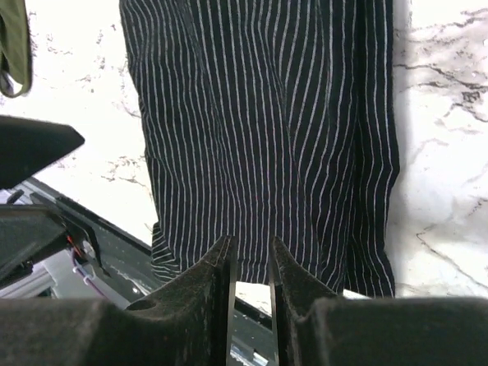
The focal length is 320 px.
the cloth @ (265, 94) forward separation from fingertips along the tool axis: 7.1cm
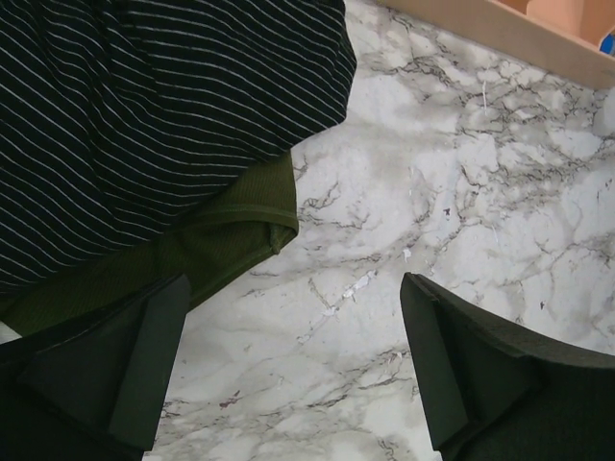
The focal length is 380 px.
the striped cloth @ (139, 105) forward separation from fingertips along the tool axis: 5.2cm
